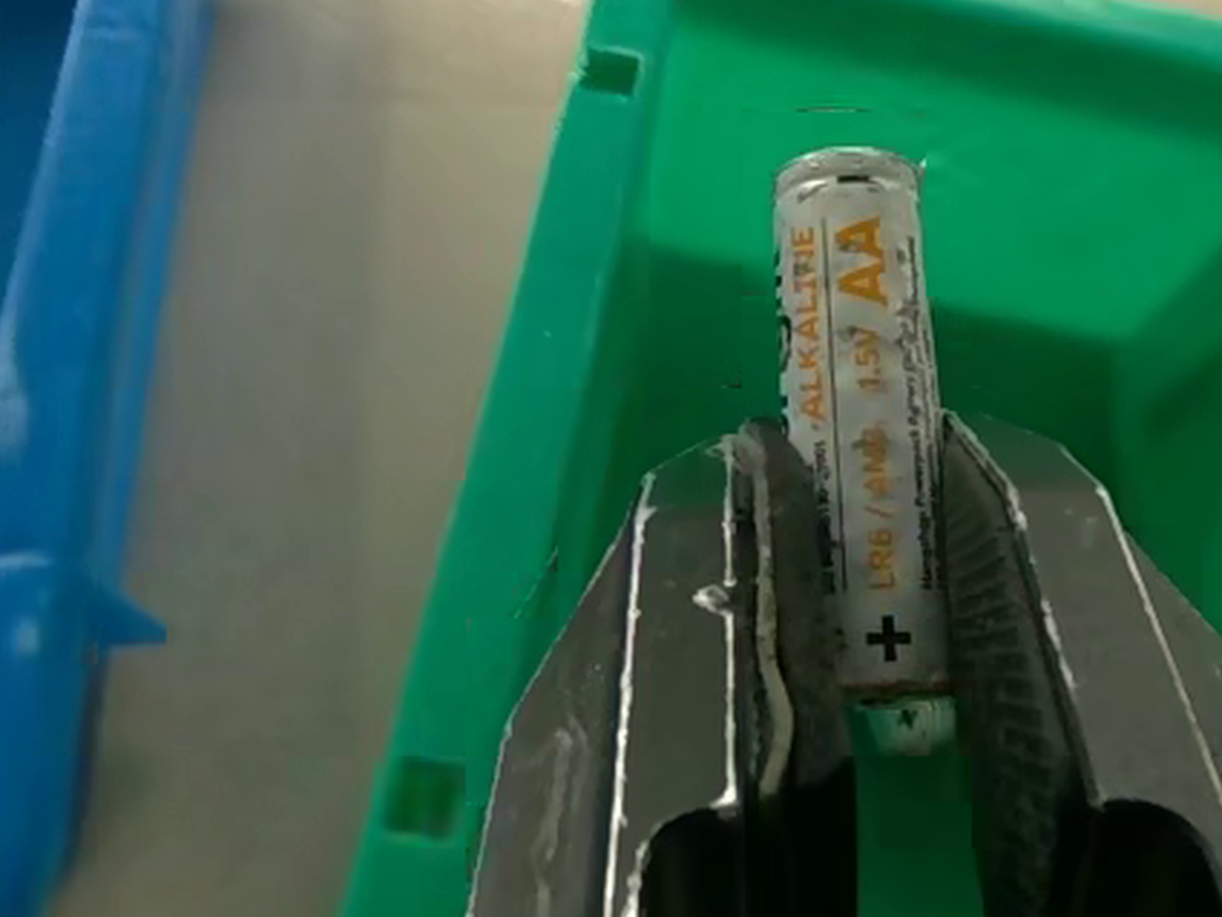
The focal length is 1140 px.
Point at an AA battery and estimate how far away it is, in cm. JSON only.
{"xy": [846, 389], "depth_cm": 9.4}
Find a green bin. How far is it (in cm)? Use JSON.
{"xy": [1088, 171], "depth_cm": 17.5}
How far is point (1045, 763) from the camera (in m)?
0.06
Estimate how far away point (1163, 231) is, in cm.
18.4
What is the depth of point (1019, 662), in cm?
6.6
